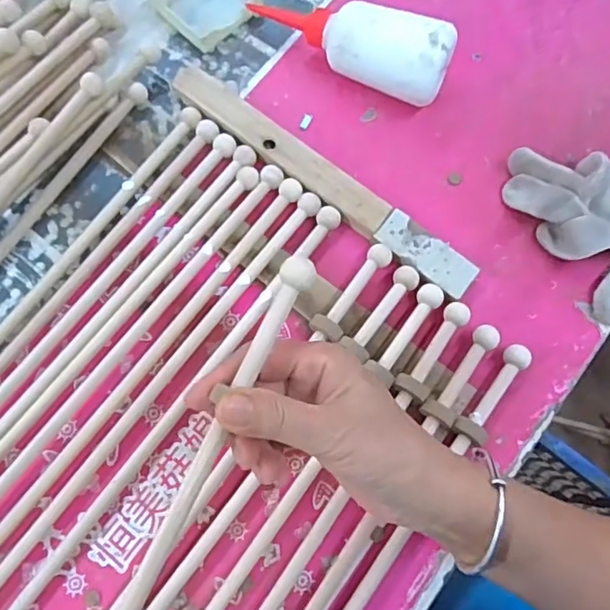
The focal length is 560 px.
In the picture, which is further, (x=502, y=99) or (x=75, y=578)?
(x=502, y=99)

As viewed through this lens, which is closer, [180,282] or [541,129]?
[180,282]

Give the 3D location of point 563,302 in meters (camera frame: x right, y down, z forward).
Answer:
(0.201, -0.002, 0.444)

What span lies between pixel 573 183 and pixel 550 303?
9.2 centimetres

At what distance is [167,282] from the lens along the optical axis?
43.7 cm

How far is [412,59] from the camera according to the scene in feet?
1.43

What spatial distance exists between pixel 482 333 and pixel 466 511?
161 millimetres

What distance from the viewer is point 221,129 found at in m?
0.46

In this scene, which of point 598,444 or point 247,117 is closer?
point 247,117

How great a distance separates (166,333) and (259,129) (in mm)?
181

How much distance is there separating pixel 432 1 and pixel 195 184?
26.6 centimetres

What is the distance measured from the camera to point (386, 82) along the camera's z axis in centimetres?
45.6

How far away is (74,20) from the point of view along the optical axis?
1.531 feet

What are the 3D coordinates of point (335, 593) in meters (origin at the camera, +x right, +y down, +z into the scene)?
(0.021, 0.200, 0.384)

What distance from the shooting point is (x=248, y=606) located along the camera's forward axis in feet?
1.24

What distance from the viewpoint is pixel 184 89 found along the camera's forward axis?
46.1 cm

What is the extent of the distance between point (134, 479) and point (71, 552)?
6.4 cm

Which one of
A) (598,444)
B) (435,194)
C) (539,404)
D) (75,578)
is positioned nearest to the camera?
(75,578)

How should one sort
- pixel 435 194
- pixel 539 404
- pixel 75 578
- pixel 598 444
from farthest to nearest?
pixel 598 444 > pixel 435 194 > pixel 539 404 > pixel 75 578

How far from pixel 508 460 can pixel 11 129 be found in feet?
1.51

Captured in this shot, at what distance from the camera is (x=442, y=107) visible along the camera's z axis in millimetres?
481

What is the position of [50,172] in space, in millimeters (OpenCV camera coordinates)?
(-210, -109, 458)

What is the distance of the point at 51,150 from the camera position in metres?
0.46
